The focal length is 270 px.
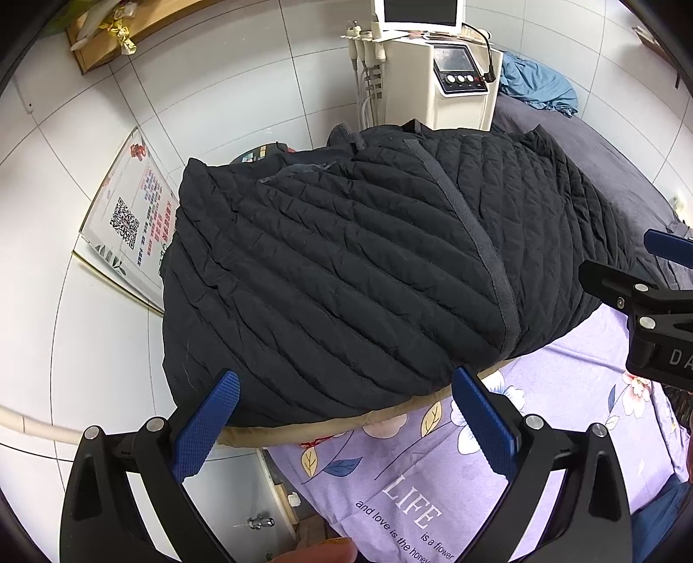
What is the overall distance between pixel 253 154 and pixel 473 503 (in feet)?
4.64

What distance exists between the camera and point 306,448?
0.33 meters

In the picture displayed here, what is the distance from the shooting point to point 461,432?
322 millimetres

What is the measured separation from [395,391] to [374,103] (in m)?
1.05

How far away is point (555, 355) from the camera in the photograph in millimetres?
380

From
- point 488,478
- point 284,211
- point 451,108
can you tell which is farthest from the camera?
point 451,108

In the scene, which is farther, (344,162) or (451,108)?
(451,108)

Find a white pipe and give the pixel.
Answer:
(39, 426)

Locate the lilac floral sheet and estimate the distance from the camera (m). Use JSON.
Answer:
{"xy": [412, 489], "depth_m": 0.281}

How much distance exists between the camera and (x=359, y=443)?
32.2 centimetres

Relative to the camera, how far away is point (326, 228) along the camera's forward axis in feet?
0.62

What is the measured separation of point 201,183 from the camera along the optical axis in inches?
7.91

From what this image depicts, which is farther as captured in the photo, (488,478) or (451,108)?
(451,108)

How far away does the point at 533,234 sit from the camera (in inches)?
7.16

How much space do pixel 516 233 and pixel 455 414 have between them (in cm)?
27.6

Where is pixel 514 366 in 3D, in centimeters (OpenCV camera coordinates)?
(30.6, 13.6, 40.2)

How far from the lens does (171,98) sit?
28.89 inches

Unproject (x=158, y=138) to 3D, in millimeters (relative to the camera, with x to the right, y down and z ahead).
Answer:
(-903, -736, 879)

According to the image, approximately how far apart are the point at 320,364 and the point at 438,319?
0.08m
